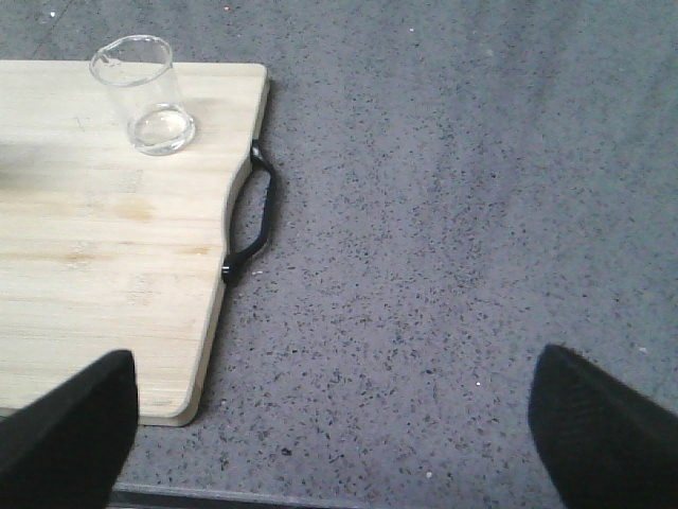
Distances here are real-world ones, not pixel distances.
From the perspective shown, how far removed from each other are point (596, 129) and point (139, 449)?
35.9 cm

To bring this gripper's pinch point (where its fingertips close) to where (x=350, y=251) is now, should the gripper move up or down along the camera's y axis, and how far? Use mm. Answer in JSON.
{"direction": "up", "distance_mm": 27}

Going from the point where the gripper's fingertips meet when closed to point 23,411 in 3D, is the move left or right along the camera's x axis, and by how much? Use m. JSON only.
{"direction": "left", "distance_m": 0.053}

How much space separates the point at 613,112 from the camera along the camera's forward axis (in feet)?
1.283

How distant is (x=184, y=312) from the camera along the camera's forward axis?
275 millimetres

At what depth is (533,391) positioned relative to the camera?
11.7 cm

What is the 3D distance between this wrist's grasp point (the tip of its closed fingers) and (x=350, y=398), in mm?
154

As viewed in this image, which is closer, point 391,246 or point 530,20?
point 391,246

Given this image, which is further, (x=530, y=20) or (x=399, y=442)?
(x=530, y=20)

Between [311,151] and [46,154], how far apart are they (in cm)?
18.0

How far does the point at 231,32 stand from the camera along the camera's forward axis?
0.466 m

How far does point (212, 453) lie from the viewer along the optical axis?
0.248 meters

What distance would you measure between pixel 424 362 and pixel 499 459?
0.188 feet

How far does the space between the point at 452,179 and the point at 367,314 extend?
120 millimetres

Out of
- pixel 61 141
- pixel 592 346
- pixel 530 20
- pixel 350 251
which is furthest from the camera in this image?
pixel 530 20

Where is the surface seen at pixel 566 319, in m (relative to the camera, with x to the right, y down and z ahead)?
(0.123, 0.042, 0.289)

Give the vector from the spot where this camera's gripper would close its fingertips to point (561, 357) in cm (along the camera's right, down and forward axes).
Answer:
(4.4, -0.8, -1.0)

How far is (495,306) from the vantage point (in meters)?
0.294

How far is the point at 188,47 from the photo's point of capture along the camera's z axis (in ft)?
1.489

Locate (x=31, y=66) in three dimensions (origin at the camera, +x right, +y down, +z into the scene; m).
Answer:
(-0.245, -0.139, 0.411)

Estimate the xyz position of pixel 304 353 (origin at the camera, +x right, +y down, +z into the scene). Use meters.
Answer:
(-0.021, 0.059, 0.279)

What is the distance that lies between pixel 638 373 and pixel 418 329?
4.45 inches

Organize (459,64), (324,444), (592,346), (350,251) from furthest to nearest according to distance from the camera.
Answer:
(459,64)
(350,251)
(592,346)
(324,444)

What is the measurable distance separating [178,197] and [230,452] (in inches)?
6.22

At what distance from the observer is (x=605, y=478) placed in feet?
0.297

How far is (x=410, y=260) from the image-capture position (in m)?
0.314
